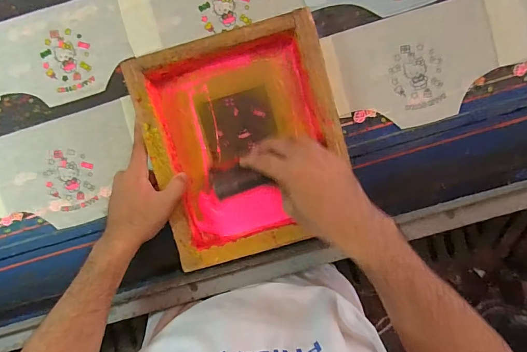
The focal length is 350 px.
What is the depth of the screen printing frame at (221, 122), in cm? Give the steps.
Edge pixels: (217, 33), (281, 247)
Actual size ≈ 30.2 cm
Apparent size = √((281 - 217)² + (247 - 33)²) = 223 px
Depth = focal length × actual size / apparent size = 350 × 30.2 / 223 = 47.4 cm
